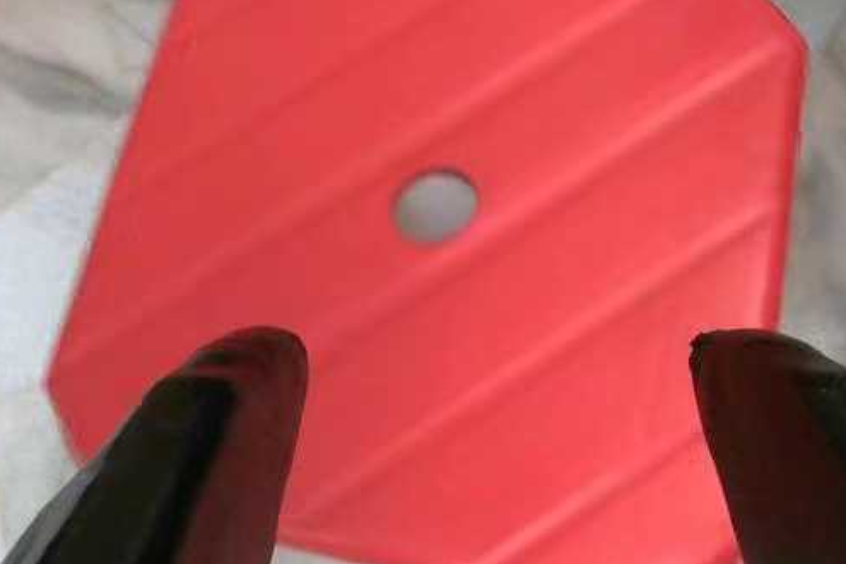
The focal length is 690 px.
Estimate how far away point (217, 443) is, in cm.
6.8
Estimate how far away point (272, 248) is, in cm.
25.9
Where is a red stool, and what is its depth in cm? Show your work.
Location: (438, 84)
Endpoints: (106, 195), (779, 307)
Size in pixels = √((779 − 106)² + (307 − 195)²) = 682 px
True size ≈ 26.0 cm
Depth = focal length × true size ÷ size in pixels = 690 × 26.0 ÷ 682 = 26.3 cm
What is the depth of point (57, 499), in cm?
6.3
